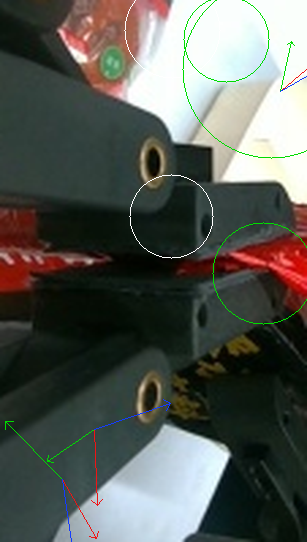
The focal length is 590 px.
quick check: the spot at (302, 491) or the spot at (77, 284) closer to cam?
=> It's the spot at (77, 284).
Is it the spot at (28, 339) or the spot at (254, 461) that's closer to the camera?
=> That's the spot at (28, 339).
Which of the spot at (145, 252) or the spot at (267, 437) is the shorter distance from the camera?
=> Should be the spot at (145, 252).
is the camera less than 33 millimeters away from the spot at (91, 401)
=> no
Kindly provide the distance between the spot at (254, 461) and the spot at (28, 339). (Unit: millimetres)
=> Roughly 101 millimeters.
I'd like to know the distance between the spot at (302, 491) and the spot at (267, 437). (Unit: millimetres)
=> That's roughly 21 millimeters.
